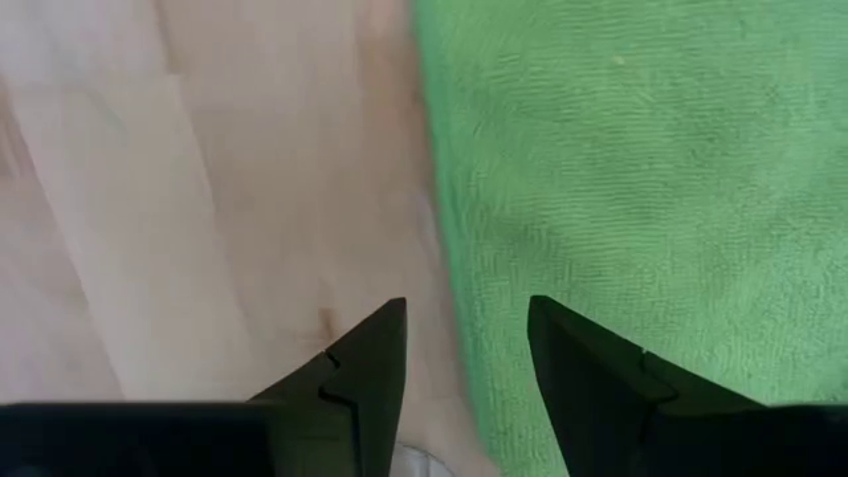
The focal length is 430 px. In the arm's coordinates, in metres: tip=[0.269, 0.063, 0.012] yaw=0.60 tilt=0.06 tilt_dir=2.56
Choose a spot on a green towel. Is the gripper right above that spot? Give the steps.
Green towel: pixel (640, 117)
Where the gripper would land: (462, 279)
Offset right in the image ≈ 0.047 m
Offset up in the image ≈ 0.048 m
Image right, in the arm's axes = (cos(yaw), sin(yaw)) = (cos(0.60), sin(0.60)) = (0.825, 0.565)
Image up, in the arm's axes = (-sin(yaw), cos(yaw)) = (-0.565, 0.825)
Move = offset right · image right + offset up · image up = 0.047 · (0.825, 0.565) + 0.048 · (-0.565, 0.825) = (0.012, 0.066) m
Goal = tip + move = (0.269, 0.063) + (0.012, 0.066) = (0.281, 0.129) m
Distance to move = √(0.012² + 0.066²) = 0.067 m
Lined up (within 0.02 m)? 0.067 ≥ 0.02, so no
